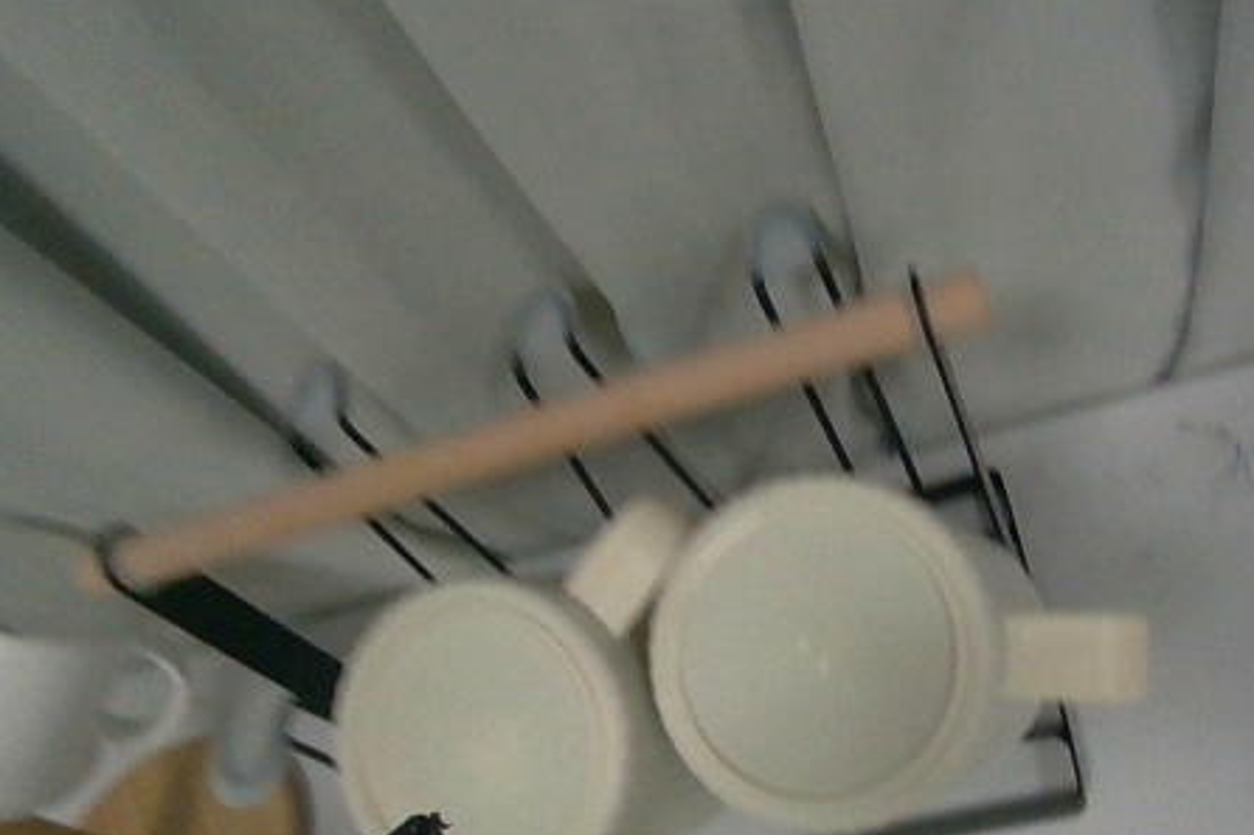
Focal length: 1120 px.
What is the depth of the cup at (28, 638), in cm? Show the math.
Physical size: about 8.7 cm
Edge pixels: (28, 532), (28, 813)
Size in the image = 813 - 532 = 281 px
Depth = focal length * physical size / size in the image = 1120 * 8.7 / 281 = 34.7 cm
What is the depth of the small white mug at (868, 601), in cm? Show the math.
Physical size: about 6.6 cm
Edge pixels: (807, 479), (957, 779)
Size in the image = sqrt((957 - 807)^2 + (779 - 479)^2) = 335 px
Depth = focal length * physical size / size in the image = 1120 * 6.6 / 335 = 22.1 cm
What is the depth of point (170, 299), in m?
0.33
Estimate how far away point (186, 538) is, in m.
0.28
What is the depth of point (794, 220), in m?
0.28
